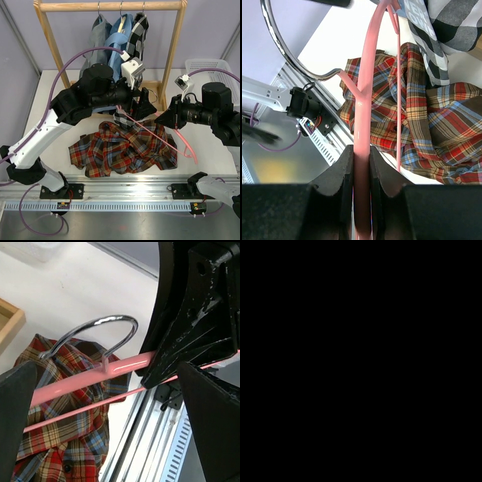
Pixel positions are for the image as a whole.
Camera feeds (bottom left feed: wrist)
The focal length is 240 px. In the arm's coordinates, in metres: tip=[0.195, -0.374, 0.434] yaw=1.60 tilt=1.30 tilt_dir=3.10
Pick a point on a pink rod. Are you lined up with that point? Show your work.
Pink rod: at (80, 383)
Going straight down, the gripper lands at: (95, 382)
Gap right in the picture ≈ -0.012 m
Gap up in the picture ≈ -0.001 m
Picture right, in the arm's axes = (cos(yaw), sin(yaw)) = (cos(1.60), sin(1.60)) = (-0.029, 1.000)
Picture up, in the arm's axes = (-sin(yaw), cos(yaw)) = (-1.000, -0.029)
Move = gap right × picture right + gap up × picture up = -0.012 × (-0.029, 1.000) + (-0.001) × (-1.000, -0.029) = (0.001, -0.012) m
Target = tip + move = (0.195, -0.374) + (0.001, -0.012) = (0.196, -0.386) m
Distance to move = √(0.001² + (-0.012)²) = 0.012 m
Lined up (within 0.02 m)? 0.012 < 0.02, so yes
